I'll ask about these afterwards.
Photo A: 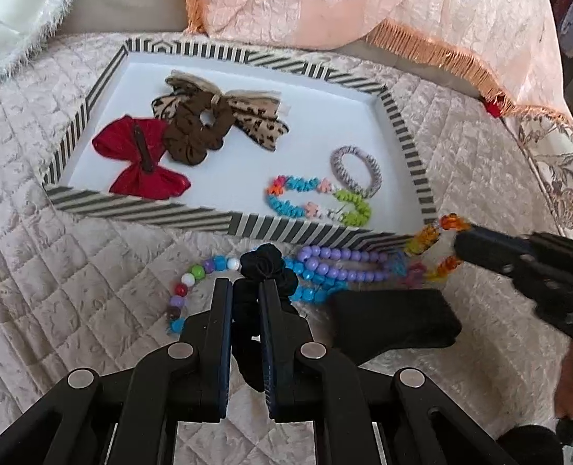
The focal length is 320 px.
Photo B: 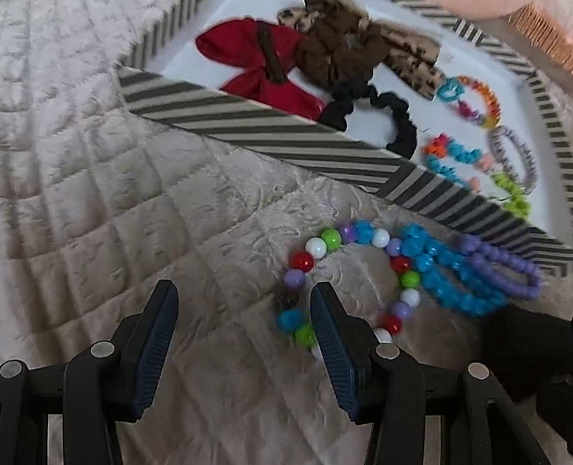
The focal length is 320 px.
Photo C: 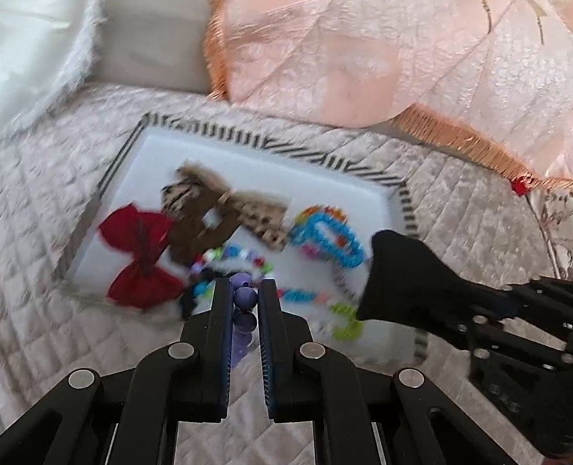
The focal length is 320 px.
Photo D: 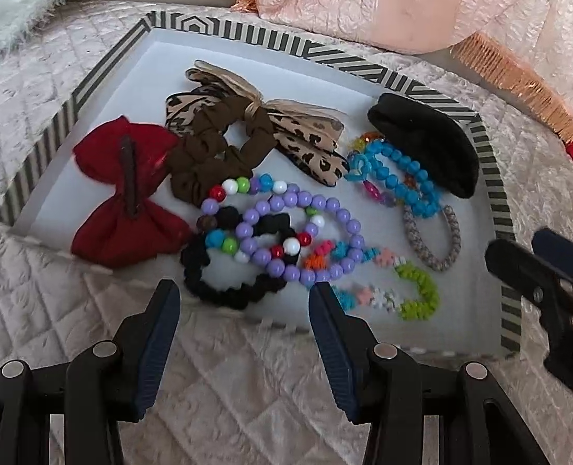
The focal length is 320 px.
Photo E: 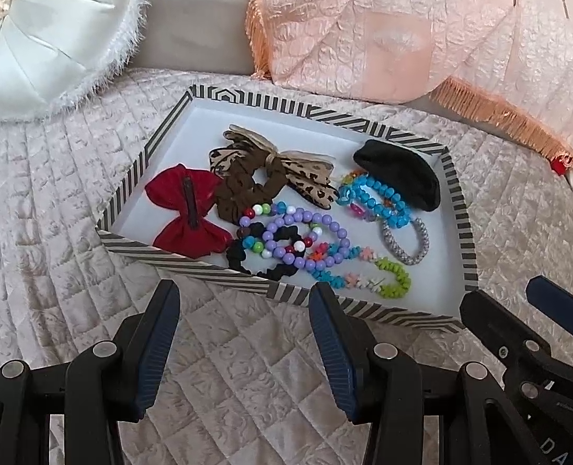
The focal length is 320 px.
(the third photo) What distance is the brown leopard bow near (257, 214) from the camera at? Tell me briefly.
Somewhere near 30.5 cm.
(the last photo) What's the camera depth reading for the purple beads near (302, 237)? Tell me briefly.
29.4 cm or so.
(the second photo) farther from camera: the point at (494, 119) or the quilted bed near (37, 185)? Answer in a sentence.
The point at (494, 119) is further away.
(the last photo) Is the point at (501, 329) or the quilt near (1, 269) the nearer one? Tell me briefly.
the point at (501, 329)
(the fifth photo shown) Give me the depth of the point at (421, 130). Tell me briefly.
Approximately 44.2 cm.
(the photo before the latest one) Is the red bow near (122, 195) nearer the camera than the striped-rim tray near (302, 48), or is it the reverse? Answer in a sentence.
I'd say the red bow.
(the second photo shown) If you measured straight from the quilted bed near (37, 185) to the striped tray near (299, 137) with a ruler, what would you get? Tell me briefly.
About 13.8 cm, straight-line.
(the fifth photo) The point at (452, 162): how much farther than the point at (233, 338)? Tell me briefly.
11.2 cm, approximately.
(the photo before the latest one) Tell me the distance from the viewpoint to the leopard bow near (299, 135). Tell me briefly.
20.1 cm.
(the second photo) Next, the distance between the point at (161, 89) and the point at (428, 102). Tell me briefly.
18.8 cm
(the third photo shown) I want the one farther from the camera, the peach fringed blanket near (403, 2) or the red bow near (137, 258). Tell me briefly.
The peach fringed blanket, I'd say.
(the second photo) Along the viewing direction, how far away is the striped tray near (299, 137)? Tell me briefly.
Maybe 14.4 cm.
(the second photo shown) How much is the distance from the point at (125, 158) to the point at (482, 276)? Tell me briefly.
approx 20.3 cm
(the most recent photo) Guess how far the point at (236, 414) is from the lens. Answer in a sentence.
Its depth is about 19.9 cm.
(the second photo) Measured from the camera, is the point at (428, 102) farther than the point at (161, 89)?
Yes.
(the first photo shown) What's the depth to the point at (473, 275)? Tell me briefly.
Approximately 30.2 cm.
